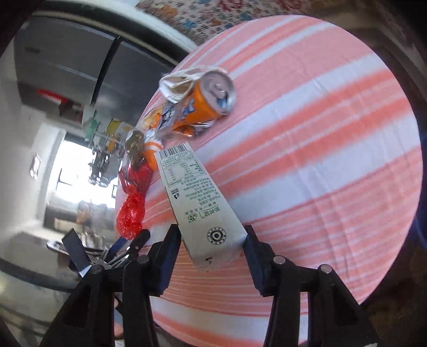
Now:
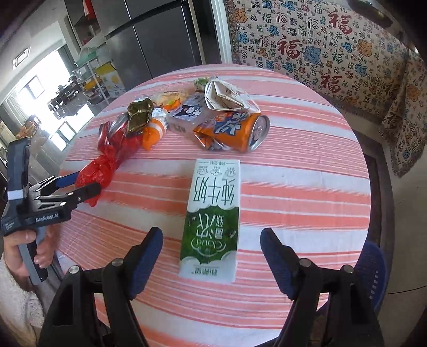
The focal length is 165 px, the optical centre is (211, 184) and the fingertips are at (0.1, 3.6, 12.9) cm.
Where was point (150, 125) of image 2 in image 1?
[144, 149]
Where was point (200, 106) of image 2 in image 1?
[173, 106]
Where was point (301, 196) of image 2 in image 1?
[303, 119]
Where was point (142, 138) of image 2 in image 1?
[148, 163]
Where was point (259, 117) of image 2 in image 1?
[207, 79]
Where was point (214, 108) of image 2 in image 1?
[180, 99]
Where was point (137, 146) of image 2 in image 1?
[149, 172]
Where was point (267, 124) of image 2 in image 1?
[226, 78]
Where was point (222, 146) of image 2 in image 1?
[203, 125]
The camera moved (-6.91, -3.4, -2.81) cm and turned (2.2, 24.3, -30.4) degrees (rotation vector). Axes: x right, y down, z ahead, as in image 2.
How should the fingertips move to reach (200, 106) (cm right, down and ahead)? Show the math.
Match in image 1: (173, 106)
Lens distortion: large, but it mostly cancels out here
Corrected for the turn = (173, 106) rotated by (-2.2, -24.3, 30.4) degrees = (146, 74)
Shift in x = 146 - 200 = -54 px
Pixels from centre = 146 - 211 = -65 px
Depth = (focal length · move right - pixels from centre · move ahead) / shift = (165 · (-6.91) - (-65) · (-2.81)) / (-54) = (-1140.15 - 182.65) / (-54) = -1322.8 / (-54) = 24.5 cm
Right of the camera ≈ -1.7 cm
Down from the camera ≈ -12.6 cm
From the fingertips = (right, down, depth) - fingertips = (-1.7, -12.6, 24.5) - (0.1, 3.6, 12.9) = (-1.8, -16.2, 11.6) cm
If I closed now, would that point be between the fingertips? no
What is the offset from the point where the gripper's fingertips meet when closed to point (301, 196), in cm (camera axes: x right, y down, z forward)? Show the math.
Match in image 1: (303, 119)
Lens distortion: large, but it mostly cancels out here
Corrected for the turn = (303, 119) rotated by (-2.2, -24.3, 30.4) degrees = (242, 165)
Shift in x = 242 - 301 = -59 px
Pixels from centre = 242 - 211 = 31 px
Depth = (focal length · move right - pixels from centre · move ahead) / shift = (165 · (-6.91) - 31 · (-2.81)) / (-59) = (-1140.15 - (-87.11)) / (-59) = -1053.04 / (-59) = 17.8 cm
Right of the camera ≈ 10.9 cm
Down from the camera ≈ 1.5 cm
From the fingertips = (right, down, depth) - fingertips = (10.9, 1.5, 17.8) - (0.1, 3.6, 12.9) = (10.8, -2.1, 4.9) cm
If I closed now, would that point be between the fingertips? no
